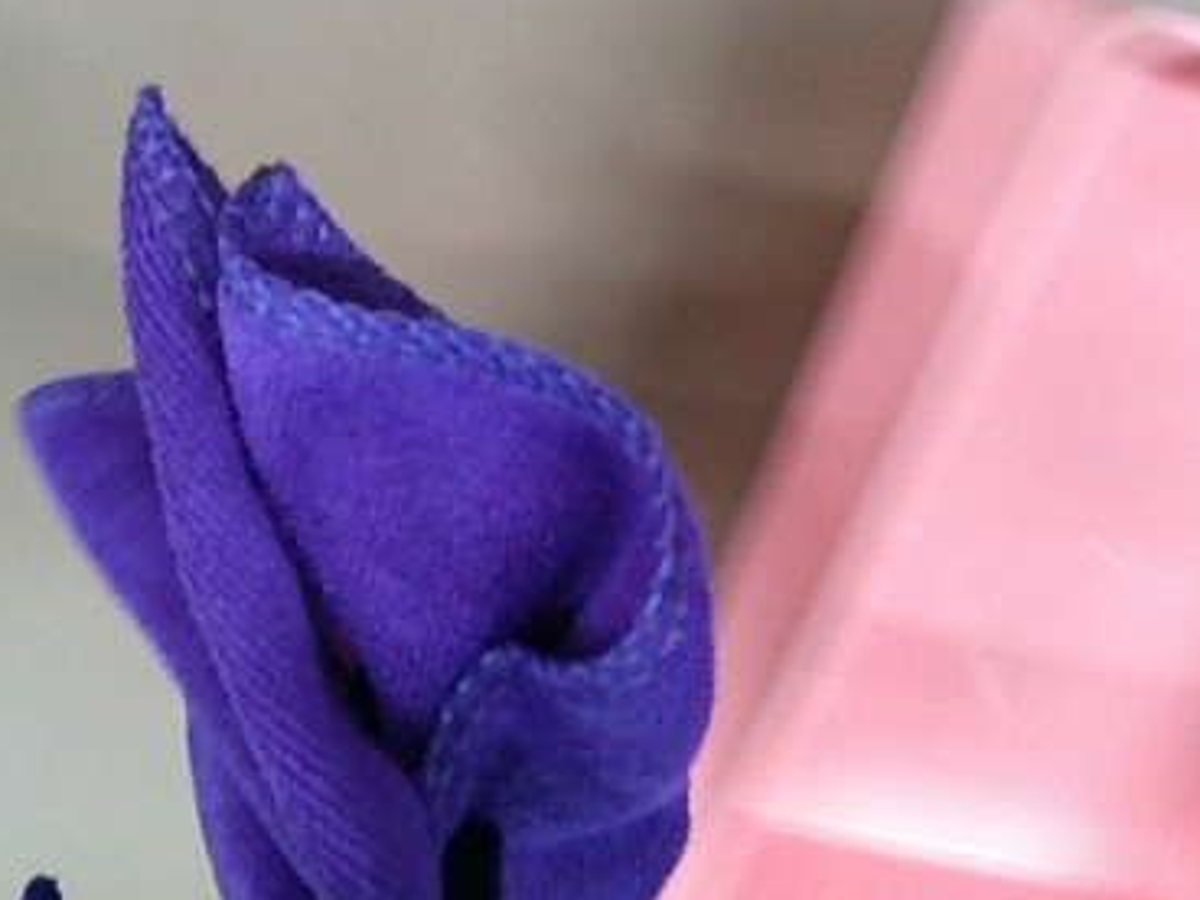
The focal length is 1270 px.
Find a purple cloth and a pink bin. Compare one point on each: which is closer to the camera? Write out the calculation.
Purple cloth: at (399, 549), depth ≈ 18.0 cm
Pink bin: at (1126, 780), depth ≈ 45.6 cm
Depths: 18.0 < 45.6
Closer: purple cloth
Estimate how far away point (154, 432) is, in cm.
18.2
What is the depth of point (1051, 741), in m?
0.447
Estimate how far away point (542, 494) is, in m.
0.187
